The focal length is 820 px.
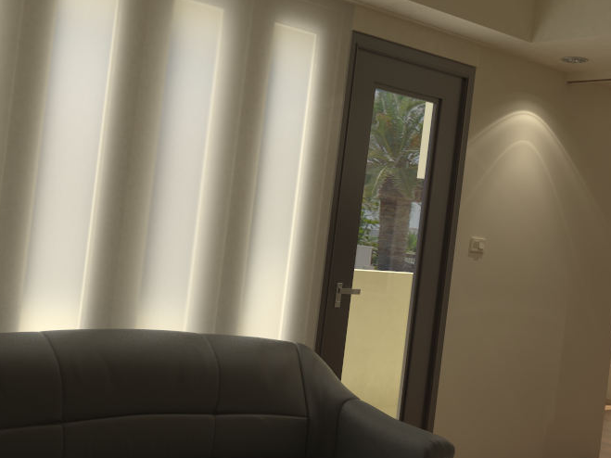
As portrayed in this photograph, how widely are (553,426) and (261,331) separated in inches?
104

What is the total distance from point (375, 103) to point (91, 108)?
5.65ft

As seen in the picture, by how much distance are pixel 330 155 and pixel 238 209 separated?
0.63m

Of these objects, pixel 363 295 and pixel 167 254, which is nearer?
pixel 167 254

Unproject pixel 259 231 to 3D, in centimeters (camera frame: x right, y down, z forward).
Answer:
(-23, 1, 399)

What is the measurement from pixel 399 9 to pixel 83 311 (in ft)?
7.34

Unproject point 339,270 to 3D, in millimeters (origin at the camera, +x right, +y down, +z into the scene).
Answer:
(180, 218, 4409)

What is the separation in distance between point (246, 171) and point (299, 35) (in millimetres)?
738

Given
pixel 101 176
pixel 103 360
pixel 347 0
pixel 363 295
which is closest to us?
pixel 103 360

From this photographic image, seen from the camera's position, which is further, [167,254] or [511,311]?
[511,311]

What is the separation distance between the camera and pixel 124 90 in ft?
11.4

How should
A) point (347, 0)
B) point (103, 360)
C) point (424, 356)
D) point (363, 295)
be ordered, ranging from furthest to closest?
point (424, 356) > point (363, 295) > point (347, 0) > point (103, 360)

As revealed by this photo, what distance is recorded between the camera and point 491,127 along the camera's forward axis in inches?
199

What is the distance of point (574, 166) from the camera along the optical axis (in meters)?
5.64

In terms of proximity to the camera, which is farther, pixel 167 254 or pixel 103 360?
pixel 167 254

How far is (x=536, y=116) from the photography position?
5332 millimetres

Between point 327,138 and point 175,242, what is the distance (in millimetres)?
1020

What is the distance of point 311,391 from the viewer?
3.78 meters

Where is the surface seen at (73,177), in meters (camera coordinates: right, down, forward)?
(-0.96, -0.21, 3.35)

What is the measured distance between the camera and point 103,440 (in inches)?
120

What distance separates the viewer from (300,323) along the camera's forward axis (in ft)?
13.8

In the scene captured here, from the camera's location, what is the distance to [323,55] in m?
4.15

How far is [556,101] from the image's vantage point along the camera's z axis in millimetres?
5454
